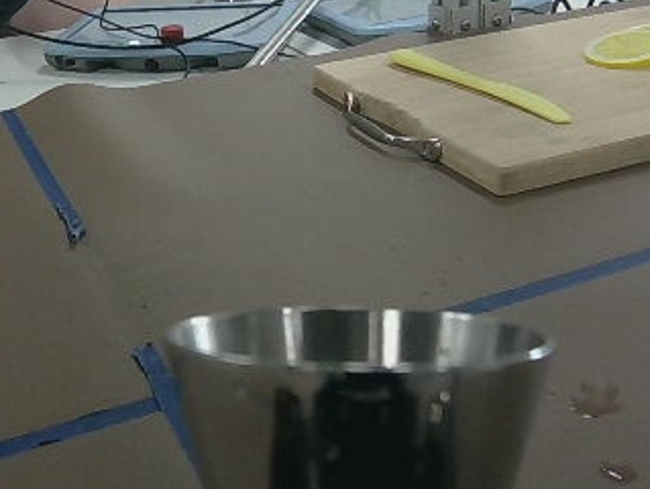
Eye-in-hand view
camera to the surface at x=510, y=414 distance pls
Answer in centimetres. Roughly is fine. About 17 centimetres.
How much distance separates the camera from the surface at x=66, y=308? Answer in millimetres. About 424 millimetres.
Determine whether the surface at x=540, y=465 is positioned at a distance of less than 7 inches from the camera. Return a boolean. False
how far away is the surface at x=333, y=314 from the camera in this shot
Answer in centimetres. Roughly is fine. About 22 centimetres.
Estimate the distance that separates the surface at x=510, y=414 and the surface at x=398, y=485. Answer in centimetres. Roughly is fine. About 3 centimetres.
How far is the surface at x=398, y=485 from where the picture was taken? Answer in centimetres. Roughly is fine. About 16 centimetres.
